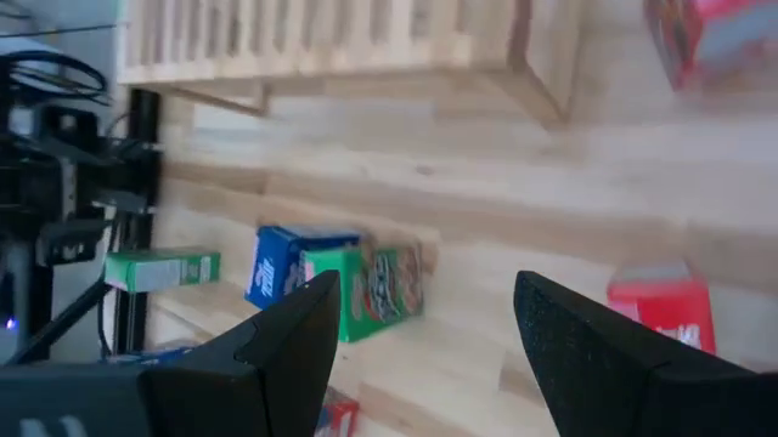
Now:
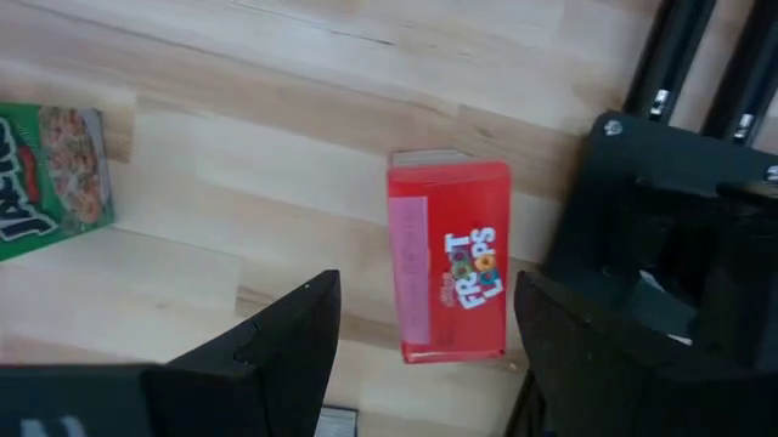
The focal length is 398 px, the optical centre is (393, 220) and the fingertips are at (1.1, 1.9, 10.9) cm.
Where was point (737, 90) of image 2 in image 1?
out of view
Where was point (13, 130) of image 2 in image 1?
[387, 259]
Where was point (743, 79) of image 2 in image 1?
out of view
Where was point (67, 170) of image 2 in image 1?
[405, 280]
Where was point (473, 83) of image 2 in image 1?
[700, 201]
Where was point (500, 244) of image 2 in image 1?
[705, 336]
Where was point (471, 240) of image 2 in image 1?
[678, 332]
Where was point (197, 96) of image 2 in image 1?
[476, 230]
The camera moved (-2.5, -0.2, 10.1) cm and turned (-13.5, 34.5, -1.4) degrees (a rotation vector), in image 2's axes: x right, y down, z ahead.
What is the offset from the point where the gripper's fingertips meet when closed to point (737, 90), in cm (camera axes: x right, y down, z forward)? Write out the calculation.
Match in image 1: out of view, so can't triangulate
Depth by eye ≈ 22.6 cm
Right of the camera ≈ 19.8 cm
Down from the camera ≈ -7.5 cm
From the fingertips = (right, down, depth) - fingertips = (19.8, -7.5, 22.6) - (1.1, 1.9, 10.9) = (18.7, -9.4, 11.7) cm
Between the fingers? no
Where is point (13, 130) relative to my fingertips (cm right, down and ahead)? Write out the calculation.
Match in image 1: (387, 259)
Lens distortion: small
With the camera's turn undone = (387, 259) rotated by (13.5, -34.5, 1.4) degrees = (108, 156)
Disparity in x = 108 - 13 = 95 px
Pixels from centre = 108 - 393 = -285 px
Depth = (focal length · move right - pixels from centre · move ahead) / disparity = (398 · (-2.5) - (-285) · 10.1) / 95 = (-995 - (-2878.5)) / 95 = 1883.5 / 95 = 19.8 cm
Right of the camera ≈ -19.2 cm
Down from the camera ≈ -4.6 cm
From the fingertips = (right, down, depth) - fingertips = (-19.2, -4.6, 19.8) - (1.1, 1.9, 10.9) = (-20.3, -6.5, 8.9) cm
Between the fingers? no
